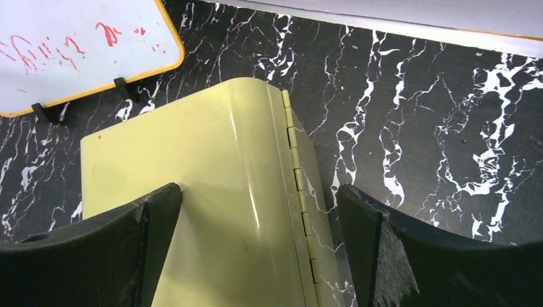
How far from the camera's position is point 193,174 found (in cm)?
15.2

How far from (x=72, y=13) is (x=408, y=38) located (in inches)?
16.03

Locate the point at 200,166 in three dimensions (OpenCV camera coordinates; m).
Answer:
(-0.039, 0.007, 0.151)

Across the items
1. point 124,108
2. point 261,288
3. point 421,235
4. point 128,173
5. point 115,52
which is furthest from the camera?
point 124,108

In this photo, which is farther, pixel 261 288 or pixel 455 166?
pixel 455 166

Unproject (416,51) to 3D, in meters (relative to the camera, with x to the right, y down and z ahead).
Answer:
(0.169, -0.119, 0.323)

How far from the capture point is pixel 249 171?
139 mm

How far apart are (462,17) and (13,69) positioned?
0.582 meters

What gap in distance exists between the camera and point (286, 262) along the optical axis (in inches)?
5.15

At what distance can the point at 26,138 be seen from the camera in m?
0.464

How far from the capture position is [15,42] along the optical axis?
36.7 cm

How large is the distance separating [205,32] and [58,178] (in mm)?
322

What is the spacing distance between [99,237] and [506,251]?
9.3 cm

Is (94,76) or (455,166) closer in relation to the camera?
(455,166)

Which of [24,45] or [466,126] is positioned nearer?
[466,126]

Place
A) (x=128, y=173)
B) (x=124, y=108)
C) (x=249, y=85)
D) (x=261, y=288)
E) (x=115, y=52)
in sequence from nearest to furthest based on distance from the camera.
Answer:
1. (x=261, y=288)
2. (x=249, y=85)
3. (x=128, y=173)
4. (x=115, y=52)
5. (x=124, y=108)

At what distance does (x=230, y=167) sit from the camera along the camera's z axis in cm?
14.3

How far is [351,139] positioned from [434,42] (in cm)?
14.6

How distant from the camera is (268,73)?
36.8cm

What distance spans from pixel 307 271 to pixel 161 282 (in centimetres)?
8.0

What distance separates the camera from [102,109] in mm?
432

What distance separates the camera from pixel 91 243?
74 mm

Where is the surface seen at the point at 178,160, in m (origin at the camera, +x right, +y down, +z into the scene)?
(-0.053, 0.004, 0.158)
